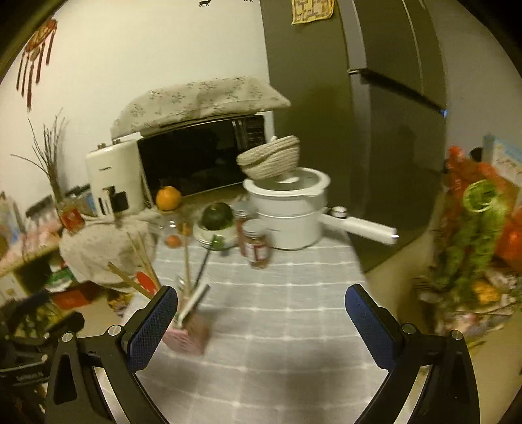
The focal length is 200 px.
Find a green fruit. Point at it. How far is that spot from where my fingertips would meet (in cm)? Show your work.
Where the fingertips would meet: pixel (264, 284), depth: about 12.9 cm
Green fruit: pixel (218, 217), depth: about 56.9 cm
Ahead = object depth - fingertip depth = 56.9 - 12.9 = 44.0 cm
Right of the fingertips: about -12.8 cm
Down from the fingertips: about -7.2 cm
Distance = sqrt(ahead^2 + right^2 + down^2) = sqrt(44.0^2 + (-12.8)^2 + (-7.2)^2) = 46.4 cm
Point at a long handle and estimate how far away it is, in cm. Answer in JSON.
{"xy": [385, 234], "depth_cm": 41.0}
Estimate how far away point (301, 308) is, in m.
0.39
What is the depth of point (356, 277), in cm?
43.6
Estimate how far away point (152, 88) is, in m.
0.65
